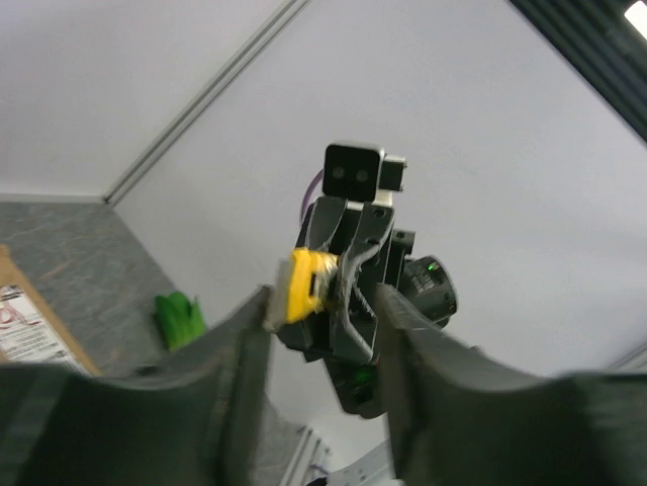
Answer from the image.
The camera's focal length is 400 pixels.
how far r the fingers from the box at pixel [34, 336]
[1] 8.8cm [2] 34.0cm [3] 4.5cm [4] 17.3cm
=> [2] 34.0cm
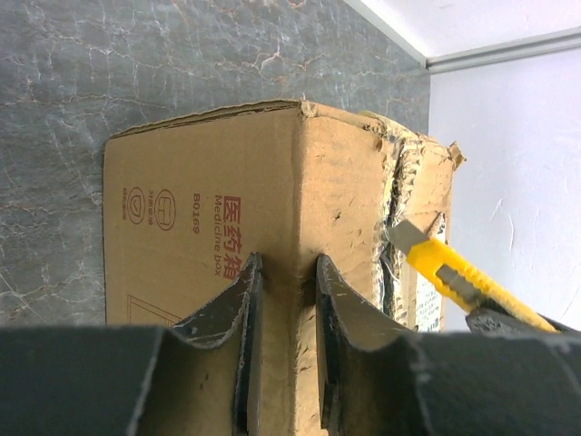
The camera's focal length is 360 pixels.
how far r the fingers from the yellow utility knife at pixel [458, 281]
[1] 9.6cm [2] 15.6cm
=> [1] 9.6cm
